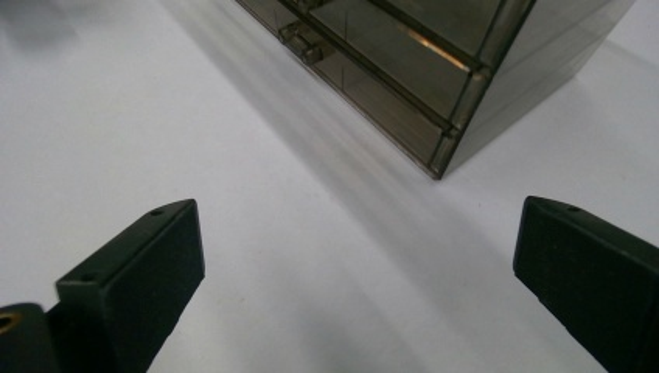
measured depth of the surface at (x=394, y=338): 145mm
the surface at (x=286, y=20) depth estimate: 215mm
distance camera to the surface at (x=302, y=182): 182mm
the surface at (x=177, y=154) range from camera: 192mm
